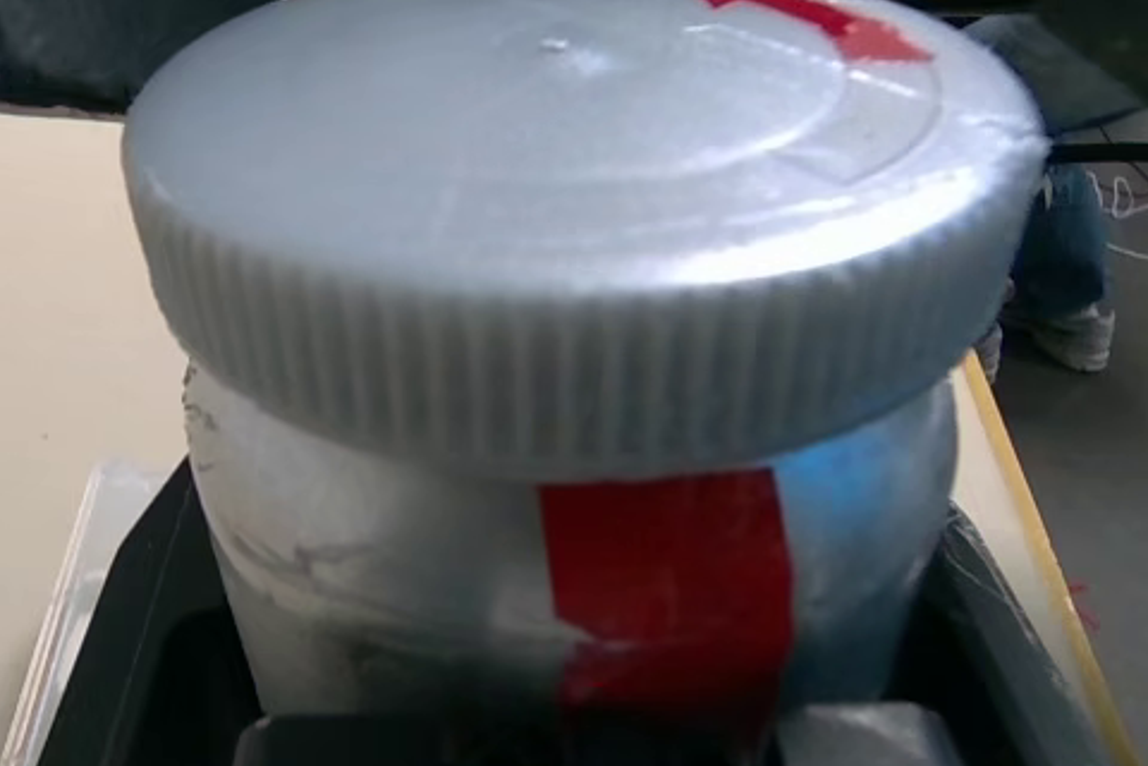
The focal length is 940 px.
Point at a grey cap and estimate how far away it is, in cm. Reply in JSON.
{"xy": [527, 216], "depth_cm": 5.5}
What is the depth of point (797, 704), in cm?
6.4
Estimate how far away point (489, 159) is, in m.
0.060
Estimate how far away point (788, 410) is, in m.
0.055
